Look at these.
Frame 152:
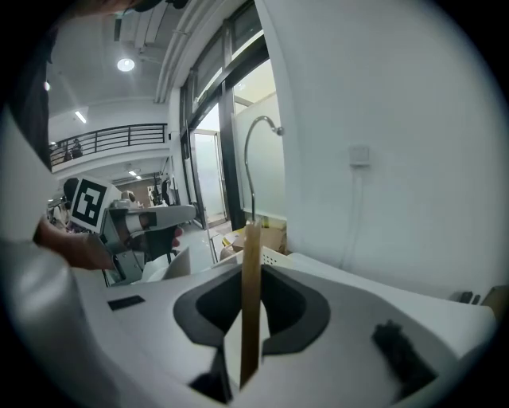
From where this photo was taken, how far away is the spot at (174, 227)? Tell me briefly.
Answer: Around 187 millimeters.
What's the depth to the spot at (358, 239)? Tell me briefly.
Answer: Depth: 446 millimeters.
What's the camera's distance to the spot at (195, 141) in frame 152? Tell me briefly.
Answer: Around 2489 millimeters.
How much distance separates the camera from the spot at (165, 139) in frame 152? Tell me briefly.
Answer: 3373 millimeters or so.
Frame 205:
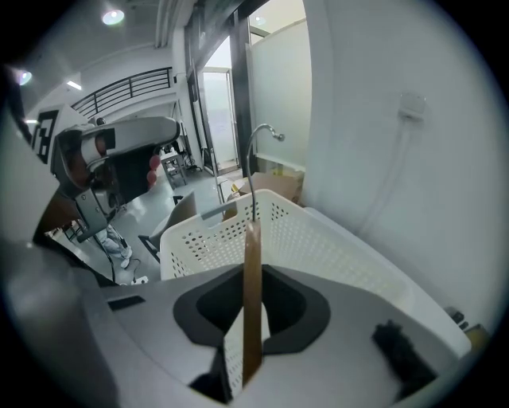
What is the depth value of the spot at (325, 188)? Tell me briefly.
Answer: It's 522 millimeters away.
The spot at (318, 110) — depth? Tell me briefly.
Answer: Maybe 374 millimeters.
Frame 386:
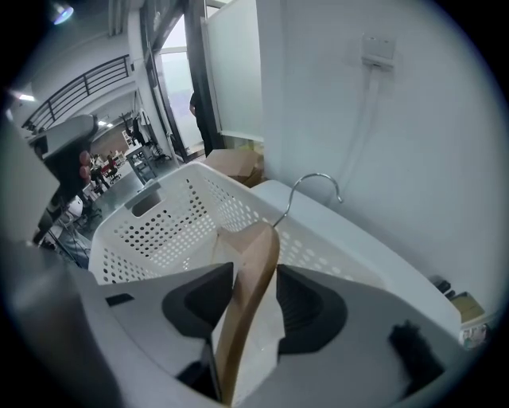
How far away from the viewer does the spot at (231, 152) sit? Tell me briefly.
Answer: Its depth is about 606 millimeters.
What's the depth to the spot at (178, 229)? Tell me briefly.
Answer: That's 266 millimeters.
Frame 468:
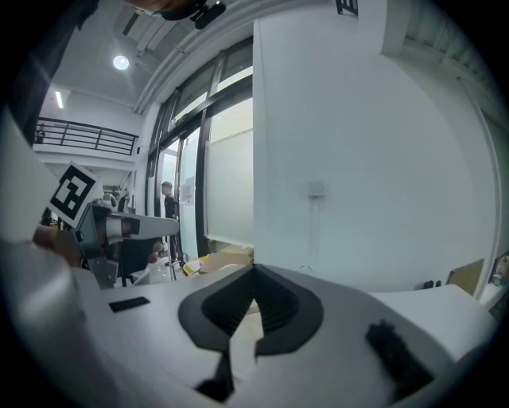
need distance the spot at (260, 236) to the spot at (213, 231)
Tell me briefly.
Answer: Around 929 millimeters.
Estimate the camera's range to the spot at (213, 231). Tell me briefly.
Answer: I'd say 1456 millimeters.
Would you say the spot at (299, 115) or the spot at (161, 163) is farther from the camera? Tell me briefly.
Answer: The spot at (161, 163) is further.
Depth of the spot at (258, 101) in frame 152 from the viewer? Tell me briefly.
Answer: About 1036 millimeters.
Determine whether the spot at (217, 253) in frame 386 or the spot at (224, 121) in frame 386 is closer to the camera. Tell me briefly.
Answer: The spot at (217, 253) in frame 386, it seems.
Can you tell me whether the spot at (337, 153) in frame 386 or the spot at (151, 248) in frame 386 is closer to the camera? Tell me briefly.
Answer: That's the spot at (151, 248) in frame 386.
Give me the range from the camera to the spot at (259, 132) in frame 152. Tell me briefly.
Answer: The depth is 1139 millimeters.
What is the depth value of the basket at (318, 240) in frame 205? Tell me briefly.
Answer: Approximately 216 millimeters.
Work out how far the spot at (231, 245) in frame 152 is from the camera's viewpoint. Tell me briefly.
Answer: Maybe 835 millimeters.
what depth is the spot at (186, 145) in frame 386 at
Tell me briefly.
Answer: 2389 millimeters from the camera.
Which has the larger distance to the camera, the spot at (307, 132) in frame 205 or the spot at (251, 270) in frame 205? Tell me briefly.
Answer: The spot at (307, 132) in frame 205 is the more distant one.
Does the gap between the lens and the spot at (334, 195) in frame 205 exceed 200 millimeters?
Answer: yes
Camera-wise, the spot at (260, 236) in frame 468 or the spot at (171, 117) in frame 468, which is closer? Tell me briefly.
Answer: The nearer one is the spot at (260, 236) in frame 468.
